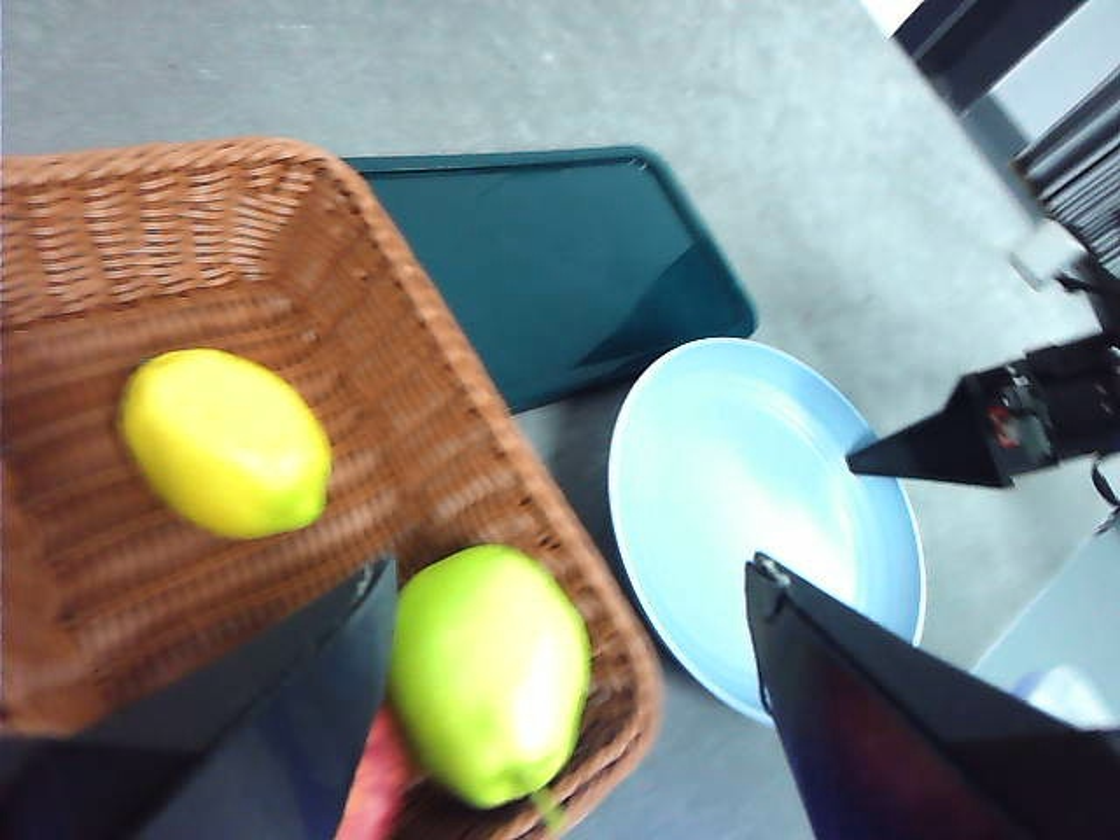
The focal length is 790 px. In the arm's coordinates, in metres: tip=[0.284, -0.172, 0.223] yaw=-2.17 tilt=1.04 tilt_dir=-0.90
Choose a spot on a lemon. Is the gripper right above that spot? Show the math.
Lemon: at (223, 441)
Spot straight below the gripper: (312, 797)
Error right in the image ~ -0.061 m
Error up in the image ~ 0.096 m
Image right, in the arm's axes = (cos(yaw), sin(yaw)) = (cos(-2.17), sin(-2.17)) = (-0.564, -0.826)
Image up, in the arm's axes = (-sin(yaw), cos(yaw)) = (0.826, -0.564)
Move = error right * image right + error up * image up = -0.061 * (-0.564, -0.826) + 0.096 * (0.826, -0.564) = (0.114, -0.004) m
New position = tip + move = (0.284, -0.172) + (0.114, -0.004) = (0.398, -0.176) m
Distance to move = sqrt(0.114**2 + (-0.004)**2) = 0.114 m
Lined up (within 0.02 m)? 0.114 >= 0.02, so no
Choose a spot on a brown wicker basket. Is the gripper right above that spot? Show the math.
Brown wicker basket: at (209, 226)
Spot straight below the gripper: (312, 797)
Error right in the image ~ -0.091 m
Error up in the image ~ 0.211 m
Image right, in the arm's axes = (cos(yaw), sin(yaw)) = (cos(-2.17), sin(-2.17)) = (-0.564, -0.826)
Image up, in the arm's axes = (-sin(yaw), cos(yaw)) = (0.826, -0.564)
Move = error right * image right + error up * image up = -0.091 * (-0.564, -0.826) + 0.211 * (0.826, -0.564) = (0.226, -0.044) m
New position = tip + move = (0.284, -0.172) + (0.226, -0.044) = (0.510, -0.216) m
Distance to move = sqrt(0.226**2 + (-0.044)**2) = 0.230 m
Lined up (within 0.02 m)? 0.230 >= 0.02, so no
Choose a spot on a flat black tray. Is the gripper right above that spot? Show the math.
Flat black tray: at (525, 263)
Spot straight below the gripper: (312, 797)
Error right in the image ~ 0.066 m
Error up in the image ~ 0.288 m
Image right, in the arm's axes = (cos(yaw), sin(yaw)) = (cos(-2.17), sin(-2.17)) = (-0.564, -0.826)
Image up, in the arm's axes = (-sin(yaw), cos(yaw)) = (0.826, -0.564)
Move = error right * image right + error up * image up = 0.066 * (-0.564, -0.826) + 0.288 * (0.826, -0.564) = (0.201, -0.217) m
New position = tip + move = (0.284, -0.172) + (0.201, -0.217) = (0.485, -0.389) m
Distance to move = sqrt(0.201**2 + (-0.217)**2) = 0.296 m
Lined up (within 0.02 m)? 0.296 >= 0.02, so no
